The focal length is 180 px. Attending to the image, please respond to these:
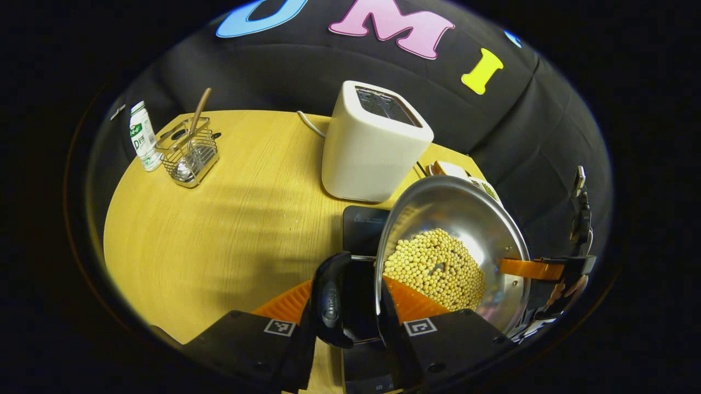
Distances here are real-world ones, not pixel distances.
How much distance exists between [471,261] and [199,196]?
455mm

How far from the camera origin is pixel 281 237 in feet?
0.744

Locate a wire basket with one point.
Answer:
[188, 156]

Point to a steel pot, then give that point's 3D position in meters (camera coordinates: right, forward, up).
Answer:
(460,207), at (0.163, 0.222, -0.013)

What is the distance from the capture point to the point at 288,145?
1.125 feet

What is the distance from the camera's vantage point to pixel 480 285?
0.595 feet

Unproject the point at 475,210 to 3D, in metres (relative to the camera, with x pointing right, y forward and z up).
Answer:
(0.191, 0.219, -0.018)

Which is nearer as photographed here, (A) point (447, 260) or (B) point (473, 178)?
(A) point (447, 260)

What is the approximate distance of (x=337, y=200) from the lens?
0.956 feet

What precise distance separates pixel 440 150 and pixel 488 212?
370 mm

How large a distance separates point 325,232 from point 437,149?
48.3 cm

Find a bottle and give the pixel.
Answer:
(142, 137)

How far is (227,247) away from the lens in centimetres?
19.1

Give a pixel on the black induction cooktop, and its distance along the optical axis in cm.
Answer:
(363, 227), 20.3 cm

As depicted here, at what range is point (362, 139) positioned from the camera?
18.2 cm

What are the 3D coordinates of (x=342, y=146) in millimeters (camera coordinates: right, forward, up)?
(-10, 201, 73)

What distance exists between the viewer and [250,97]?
1.386ft

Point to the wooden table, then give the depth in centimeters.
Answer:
(219,219), 21.0 centimeters

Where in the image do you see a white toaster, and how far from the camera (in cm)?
[373,143], 18.6 cm

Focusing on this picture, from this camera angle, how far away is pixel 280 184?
279 mm

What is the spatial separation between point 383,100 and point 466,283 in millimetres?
358

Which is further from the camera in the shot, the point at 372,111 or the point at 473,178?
the point at 473,178
